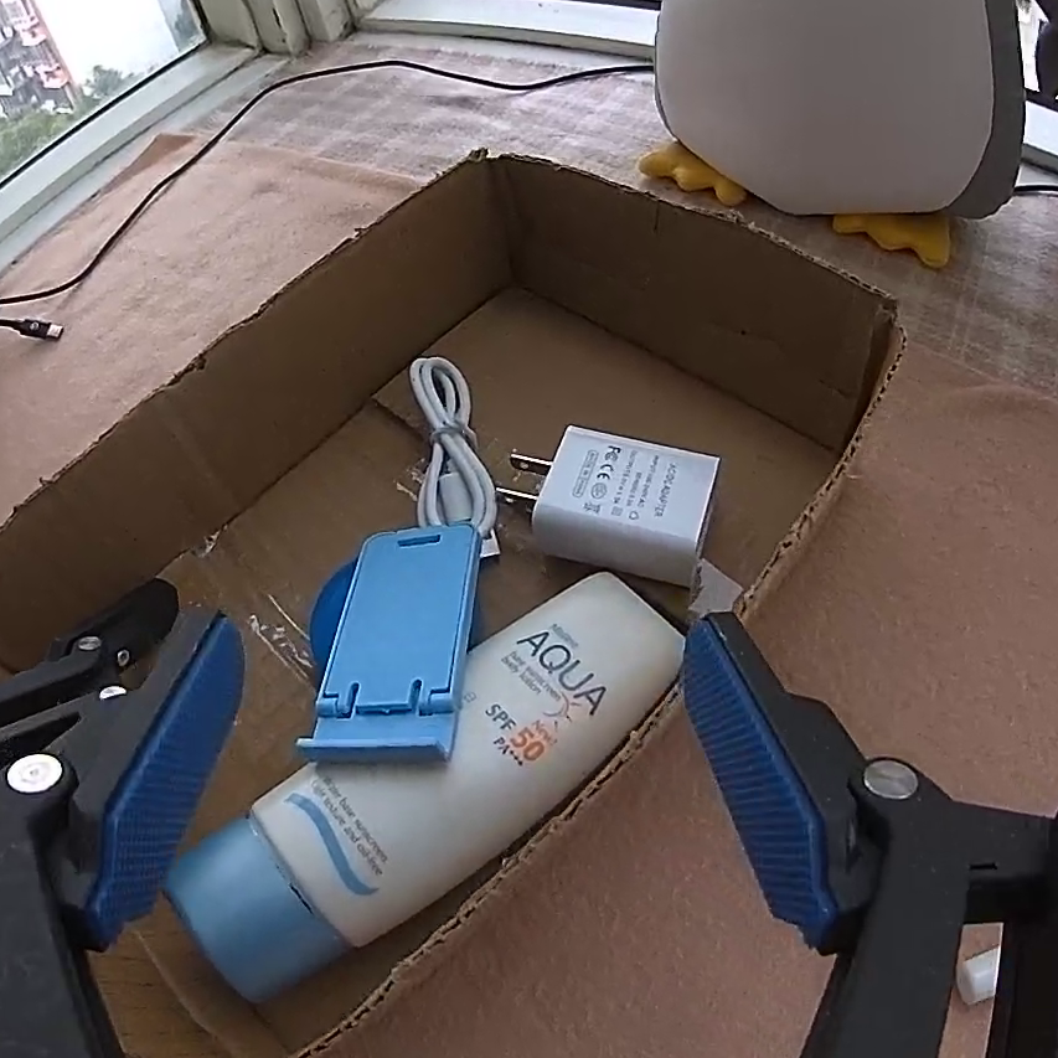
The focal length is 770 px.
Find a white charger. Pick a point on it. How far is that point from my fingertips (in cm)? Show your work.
Where the fingertips would meet: at (468, 632), depth ~ 12.9 cm
White charger: at (631, 497), depth ~ 20.6 cm
Ahead = object depth - fingertip depth = 20.6 - 12.9 = 7.7 cm
Right of the fingertips ~ 4.5 cm
Down from the fingertips ~ -1.6 cm
Straight-line distance = sqrt(ahead**2 + right**2 + down**2) = sqrt(7.7**2 + 4.5**2 + (-1.6)**2) = 9.1 cm
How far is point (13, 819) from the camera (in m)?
0.06
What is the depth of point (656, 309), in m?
0.26
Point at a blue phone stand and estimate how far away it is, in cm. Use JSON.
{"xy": [396, 640], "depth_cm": 19.1}
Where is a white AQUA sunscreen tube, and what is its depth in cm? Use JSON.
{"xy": [520, 739], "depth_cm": 16.9}
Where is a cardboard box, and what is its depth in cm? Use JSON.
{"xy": [259, 355], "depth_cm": 24.6}
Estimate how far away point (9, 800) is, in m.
0.06
